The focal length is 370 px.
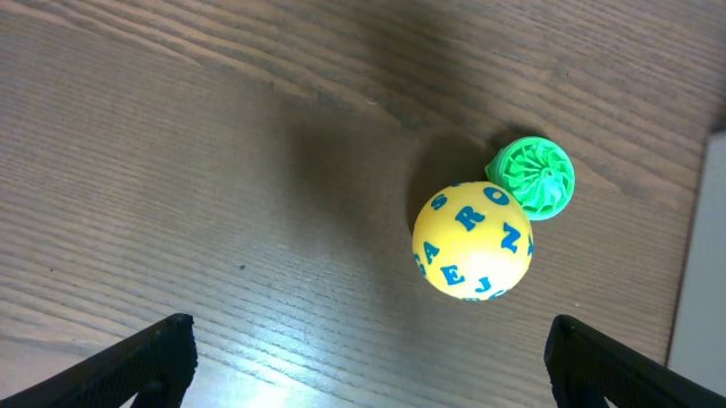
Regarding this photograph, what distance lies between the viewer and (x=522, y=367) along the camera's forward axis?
24.1cm

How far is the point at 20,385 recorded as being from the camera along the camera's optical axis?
215mm

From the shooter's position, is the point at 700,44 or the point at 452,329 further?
the point at 700,44

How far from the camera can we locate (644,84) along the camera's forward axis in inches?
10.33

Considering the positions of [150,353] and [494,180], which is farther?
[494,180]

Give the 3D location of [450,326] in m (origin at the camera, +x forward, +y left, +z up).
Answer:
(0.239, -0.055, -0.079)

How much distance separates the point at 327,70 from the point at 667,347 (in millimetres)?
298

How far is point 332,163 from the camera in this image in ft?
0.786

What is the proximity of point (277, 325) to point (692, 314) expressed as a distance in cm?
28.0

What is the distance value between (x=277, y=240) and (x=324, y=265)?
34 mm

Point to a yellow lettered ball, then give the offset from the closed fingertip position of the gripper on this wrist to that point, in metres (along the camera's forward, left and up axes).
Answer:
(473, 240), offset (0.084, -0.053, 0.016)

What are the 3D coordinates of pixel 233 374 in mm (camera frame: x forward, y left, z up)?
(225, 82, -104)

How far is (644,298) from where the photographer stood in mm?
251

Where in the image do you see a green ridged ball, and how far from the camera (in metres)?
(533,176), 0.219 metres

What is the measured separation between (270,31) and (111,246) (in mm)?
170

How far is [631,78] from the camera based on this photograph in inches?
10.31

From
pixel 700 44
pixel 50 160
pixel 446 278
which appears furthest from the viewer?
pixel 700 44

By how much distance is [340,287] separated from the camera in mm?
235

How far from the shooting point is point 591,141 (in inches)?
10.07
